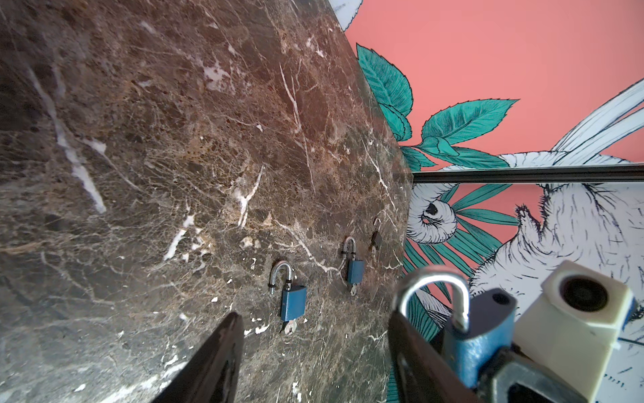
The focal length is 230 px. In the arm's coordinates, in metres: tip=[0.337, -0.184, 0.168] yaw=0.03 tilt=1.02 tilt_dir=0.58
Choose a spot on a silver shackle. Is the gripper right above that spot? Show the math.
Silver shackle: pixel (459, 315)
Where the gripper would land: (157, 262)
Error right in the picture ≈ 0.039 m
Error up in the picture ≈ 0.002 m
Picture right, in the arm's axes = (cos(yaw), sin(yaw)) = (cos(0.03), sin(0.03)) = (1.000, 0.030)
Picture up, in the arm's axes = (-sin(yaw), cos(yaw)) = (-0.030, 1.000)
Move = error right × picture right + error up × picture up = 0.039 × (1.000, 0.030) + 0.002 × (-0.030, 1.000) = (0.039, 0.003) m
Target = tip + move = (0.337, -0.184) + (0.039, 0.003) = (0.376, -0.181) m
Length of the move = √(0.039² + 0.003²) = 0.039 m
Lined up (within 0.02 m)? 0.039 ≥ 0.02, so no
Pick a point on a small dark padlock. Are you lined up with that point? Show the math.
Small dark padlock: pixel (356, 265)
Where the gripper would land: (157, 262)
Error right in the picture ≈ 0.323 m
Error up in the picture ≈ -0.077 m
Picture right, in the arm's axes = (cos(yaw), sin(yaw)) = (cos(0.03), sin(0.03)) = (1.000, 0.030)
Picture up, in the arm's axes = (-sin(yaw), cos(yaw)) = (-0.030, 1.000)
Move = error right × picture right + error up × picture up = 0.323 × (1.000, 0.030) + (-0.077) × (-0.030, 1.000) = (0.325, -0.067) m
Target = tip + move = (0.337, -0.184) + (0.325, -0.067) = (0.662, -0.251) m
Length of the move = √(0.325² + (-0.067)²) = 0.332 m
Lined up (within 0.02 m)? 0.332 ≥ 0.02, so no
